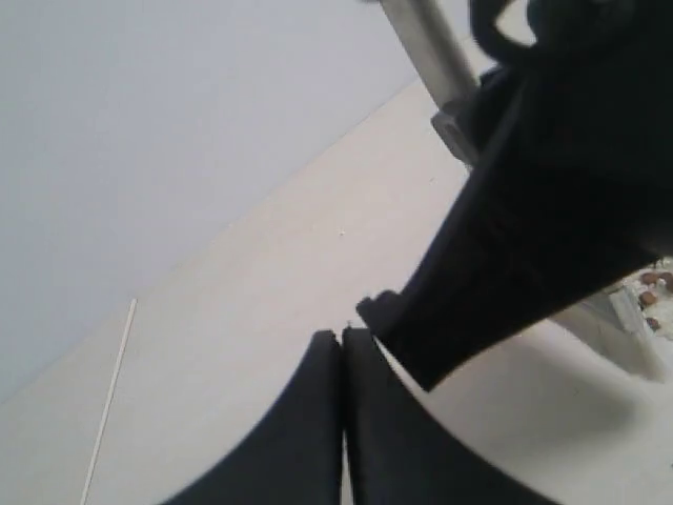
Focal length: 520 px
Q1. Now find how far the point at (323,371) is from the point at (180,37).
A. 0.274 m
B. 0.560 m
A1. B

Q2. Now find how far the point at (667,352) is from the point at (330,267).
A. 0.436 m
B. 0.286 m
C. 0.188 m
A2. B

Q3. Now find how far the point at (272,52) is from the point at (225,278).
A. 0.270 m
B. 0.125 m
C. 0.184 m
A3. A

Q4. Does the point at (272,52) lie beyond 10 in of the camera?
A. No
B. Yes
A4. B

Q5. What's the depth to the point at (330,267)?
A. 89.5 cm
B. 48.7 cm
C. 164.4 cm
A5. B

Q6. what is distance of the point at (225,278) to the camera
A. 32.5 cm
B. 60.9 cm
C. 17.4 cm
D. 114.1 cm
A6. B

